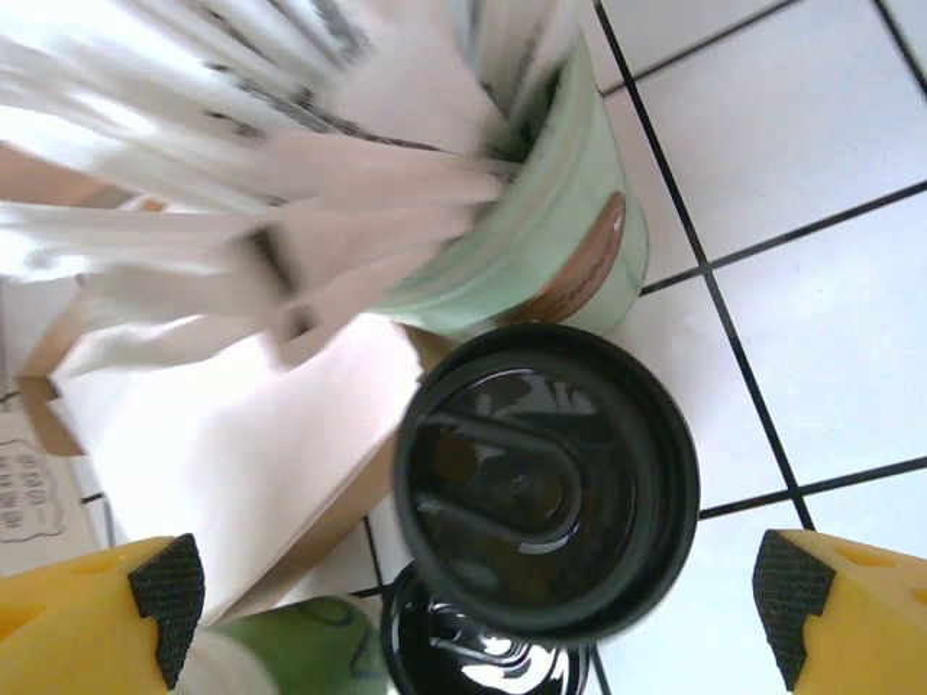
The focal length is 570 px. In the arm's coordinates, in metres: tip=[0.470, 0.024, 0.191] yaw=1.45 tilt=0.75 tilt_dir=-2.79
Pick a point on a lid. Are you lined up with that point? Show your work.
Lid: pixel (548, 477)
Spot straight below the gripper: (564, 526)
Offset right in the picture ≈ -0.003 m
Offset up in the picture ≈ 0.012 m
Picture right, in the arm's axes = (cos(yaw), sin(yaw)) = (cos(1.45), sin(1.45)) = (0.121, 0.993)
Picture up, in the arm's axes = (-sin(yaw), cos(yaw)) = (-0.993, 0.121)
Move = offset right · picture right + offset up · picture up = -0.003 · (0.121, 0.993) + 0.012 · (-0.993, 0.121) = (-0.012, -0.002) m
New position = tip + move = (0.470, 0.024) + (-0.012, -0.002) = (0.458, 0.022) m
Length of the move = √((-0.012)² + (-0.002)²) = 0.012 m
Lined up (within 0.02 m)? 0.012 < 0.02, so yes
